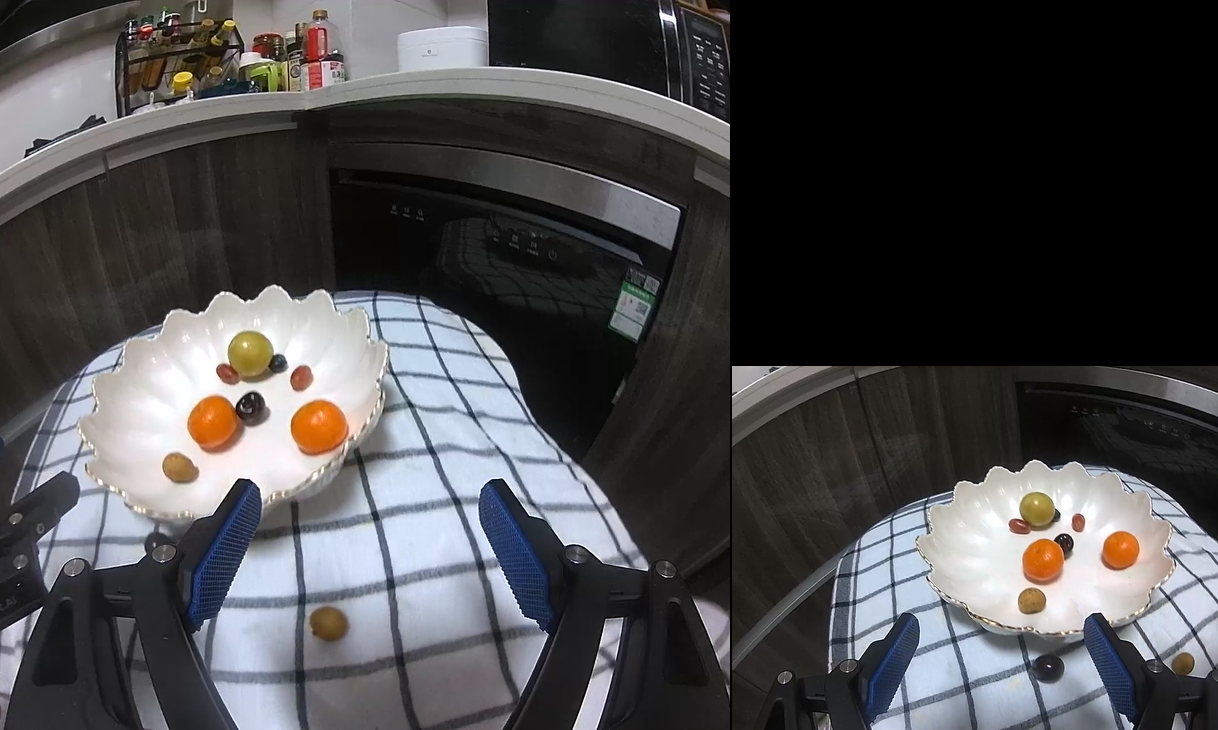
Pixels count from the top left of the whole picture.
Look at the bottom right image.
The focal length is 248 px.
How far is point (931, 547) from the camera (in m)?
0.263
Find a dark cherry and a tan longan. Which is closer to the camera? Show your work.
Dark cherry: at (1047, 668), depth ≈ 19.0 cm
Tan longan: at (1031, 600), depth ≈ 23.4 cm
Comparison: 19.0 < 23.4
Closer: dark cherry
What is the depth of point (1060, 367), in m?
0.451
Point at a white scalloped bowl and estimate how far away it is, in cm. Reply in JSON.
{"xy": [963, 558], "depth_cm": 29.9}
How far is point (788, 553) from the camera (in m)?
0.343
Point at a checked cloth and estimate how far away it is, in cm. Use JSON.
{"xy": [984, 719], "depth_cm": 17.6}
